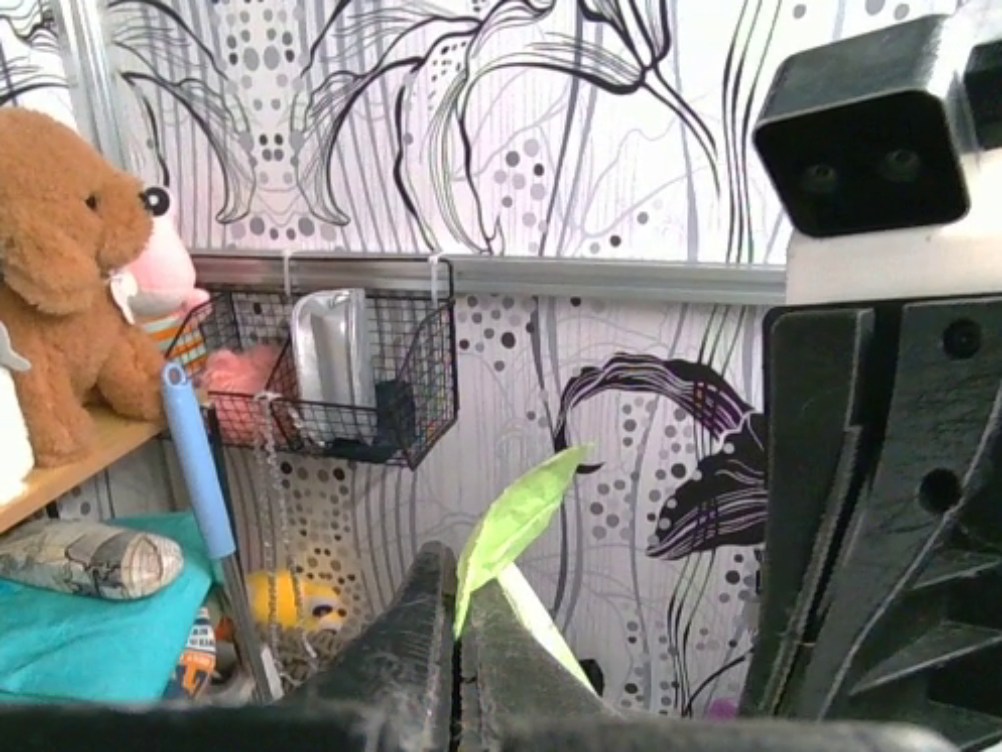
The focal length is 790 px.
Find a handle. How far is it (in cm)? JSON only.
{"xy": [176, 388], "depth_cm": 57.7}
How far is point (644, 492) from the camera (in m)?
0.795
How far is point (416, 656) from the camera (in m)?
0.094
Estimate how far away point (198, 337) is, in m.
0.786
